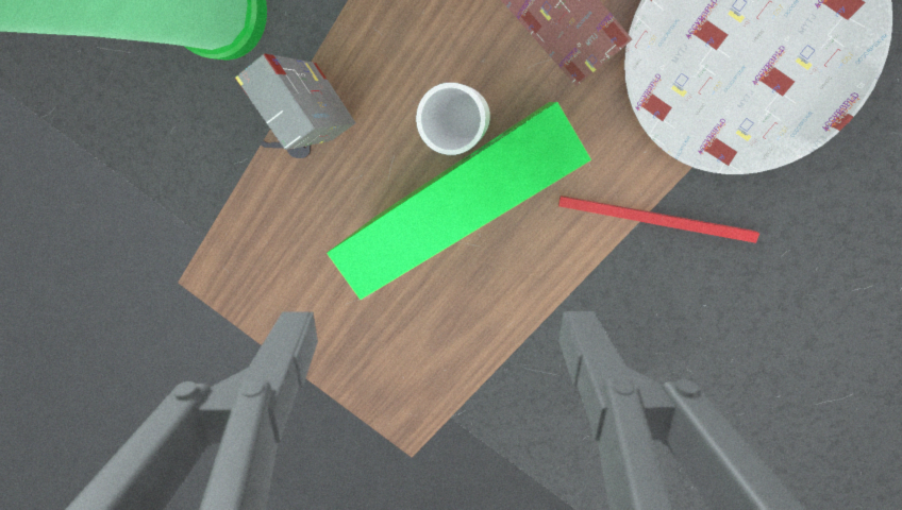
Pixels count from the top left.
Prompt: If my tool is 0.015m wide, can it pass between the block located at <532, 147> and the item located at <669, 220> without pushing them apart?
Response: yes

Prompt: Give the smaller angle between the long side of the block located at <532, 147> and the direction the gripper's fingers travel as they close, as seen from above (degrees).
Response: 34 deg

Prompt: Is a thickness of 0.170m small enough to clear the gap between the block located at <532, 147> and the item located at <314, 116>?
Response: no

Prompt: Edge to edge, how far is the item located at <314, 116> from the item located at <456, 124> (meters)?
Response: 0.077m

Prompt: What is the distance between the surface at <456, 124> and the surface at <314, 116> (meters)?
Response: 0.128m

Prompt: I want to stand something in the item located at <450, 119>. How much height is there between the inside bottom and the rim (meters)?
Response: 0.086m

